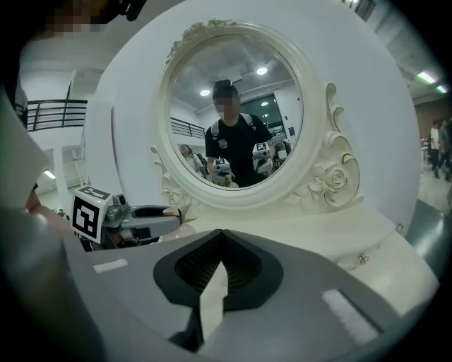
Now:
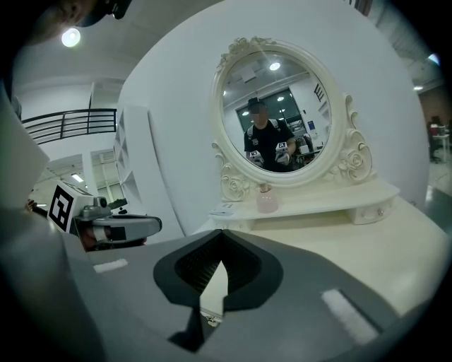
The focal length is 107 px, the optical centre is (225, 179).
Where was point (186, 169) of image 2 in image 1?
[137, 174]
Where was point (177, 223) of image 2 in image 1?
hidden
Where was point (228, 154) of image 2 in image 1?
[166, 162]
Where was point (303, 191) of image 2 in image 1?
[256, 216]
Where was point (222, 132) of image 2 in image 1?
[162, 134]
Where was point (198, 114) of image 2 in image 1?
[147, 111]
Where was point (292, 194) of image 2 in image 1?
[242, 219]
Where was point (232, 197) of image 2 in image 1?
hidden
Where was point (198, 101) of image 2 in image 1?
[148, 97]
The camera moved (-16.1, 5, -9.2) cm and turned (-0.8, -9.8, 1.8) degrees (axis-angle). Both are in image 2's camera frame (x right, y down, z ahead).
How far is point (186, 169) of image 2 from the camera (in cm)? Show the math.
In image 1: (137, 174)
Lens distortion: too large to triangulate
Depth ≈ 70.7 cm
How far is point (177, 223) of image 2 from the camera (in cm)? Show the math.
In image 1: hidden, so can't triangulate
Depth ≈ 94.1 cm
